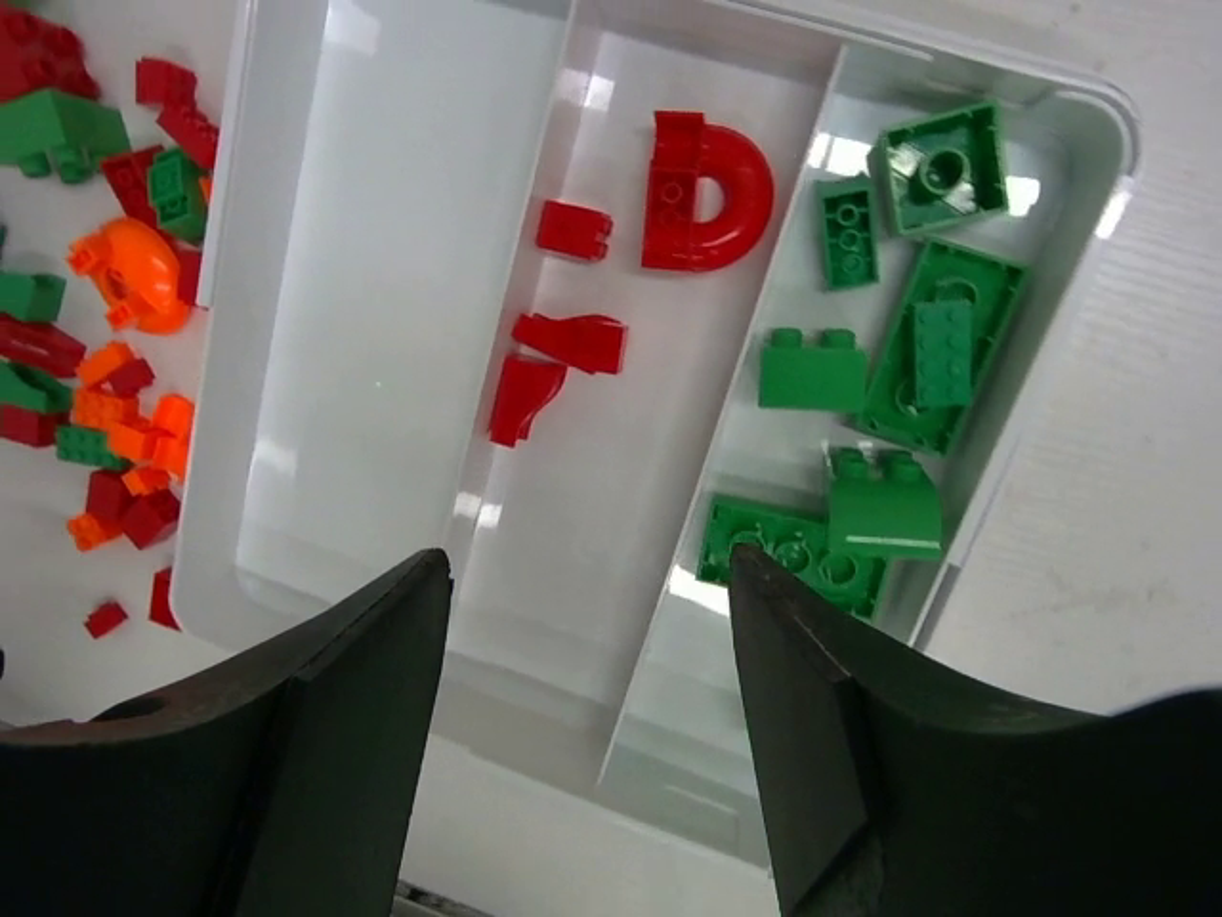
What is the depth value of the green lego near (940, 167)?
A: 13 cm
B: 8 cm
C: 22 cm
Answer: C: 22 cm
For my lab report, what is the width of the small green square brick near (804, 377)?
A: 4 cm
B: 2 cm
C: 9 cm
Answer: B: 2 cm
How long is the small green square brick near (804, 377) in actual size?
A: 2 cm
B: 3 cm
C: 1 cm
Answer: B: 3 cm
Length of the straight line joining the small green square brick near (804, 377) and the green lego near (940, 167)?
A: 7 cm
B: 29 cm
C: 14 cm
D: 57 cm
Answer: A: 7 cm
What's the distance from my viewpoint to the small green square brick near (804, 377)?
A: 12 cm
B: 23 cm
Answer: B: 23 cm
